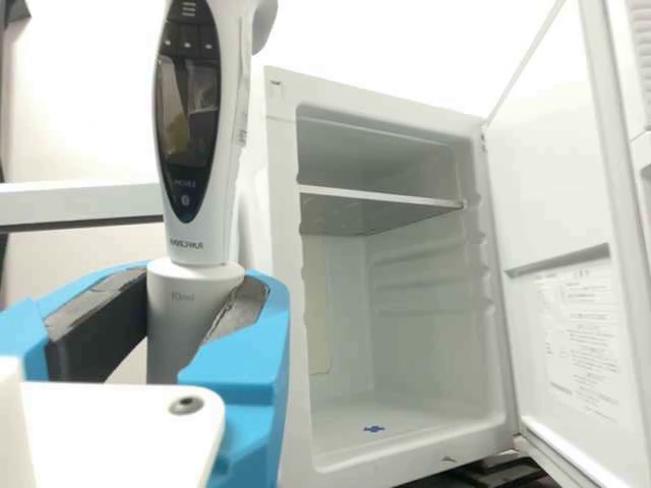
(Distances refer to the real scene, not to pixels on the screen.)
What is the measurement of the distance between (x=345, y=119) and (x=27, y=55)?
108.3cm

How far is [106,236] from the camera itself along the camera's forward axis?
1.125m

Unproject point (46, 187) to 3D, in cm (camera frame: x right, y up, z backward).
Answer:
(-29.2, 5.8, -46.3)

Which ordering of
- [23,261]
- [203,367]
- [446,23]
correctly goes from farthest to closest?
[23,261] > [446,23] > [203,367]

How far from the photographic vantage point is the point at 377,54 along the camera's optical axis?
866mm

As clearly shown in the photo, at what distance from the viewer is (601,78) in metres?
0.307

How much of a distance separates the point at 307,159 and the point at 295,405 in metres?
0.337

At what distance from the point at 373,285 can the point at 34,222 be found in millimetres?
496

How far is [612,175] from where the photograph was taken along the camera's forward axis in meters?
0.299

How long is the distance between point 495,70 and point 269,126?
1.325ft

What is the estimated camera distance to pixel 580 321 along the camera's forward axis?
379 mm

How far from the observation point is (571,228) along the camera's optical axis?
1.246 feet

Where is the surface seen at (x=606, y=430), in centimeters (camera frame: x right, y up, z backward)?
(21.5, -14.6, -34.8)

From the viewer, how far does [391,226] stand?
699 millimetres

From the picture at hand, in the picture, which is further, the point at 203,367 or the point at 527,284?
the point at 527,284

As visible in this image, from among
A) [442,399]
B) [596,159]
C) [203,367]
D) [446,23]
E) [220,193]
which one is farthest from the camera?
[446,23]

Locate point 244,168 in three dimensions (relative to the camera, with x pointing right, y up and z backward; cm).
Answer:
(-9.4, 8.3, -48.7)

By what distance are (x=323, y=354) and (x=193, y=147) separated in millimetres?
643

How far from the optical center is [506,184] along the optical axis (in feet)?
1.722

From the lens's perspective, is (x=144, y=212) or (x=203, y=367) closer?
(x=203, y=367)

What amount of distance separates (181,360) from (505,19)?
2.287 feet

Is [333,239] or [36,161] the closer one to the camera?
[333,239]

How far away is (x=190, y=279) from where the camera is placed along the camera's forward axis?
116 millimetres
